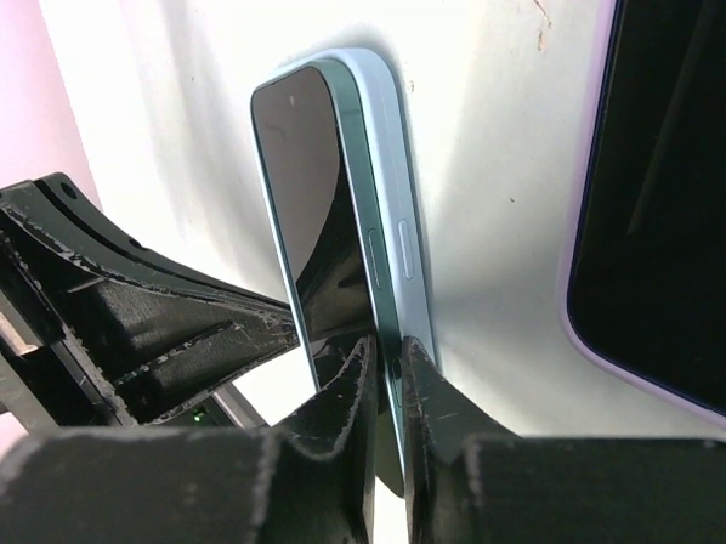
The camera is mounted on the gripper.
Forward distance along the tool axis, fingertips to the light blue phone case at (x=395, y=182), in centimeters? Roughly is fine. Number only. 3
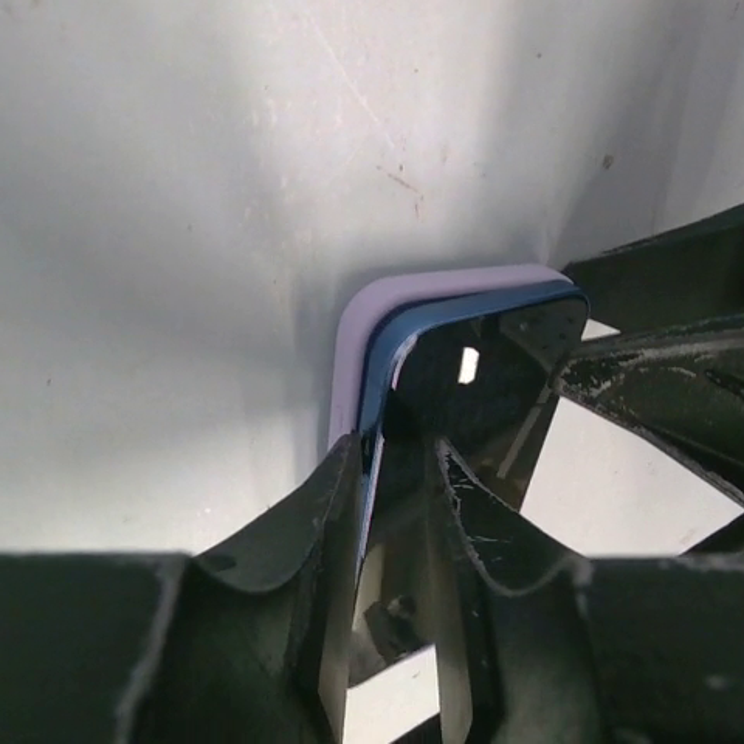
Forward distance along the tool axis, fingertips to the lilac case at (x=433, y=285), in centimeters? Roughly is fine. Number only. 3
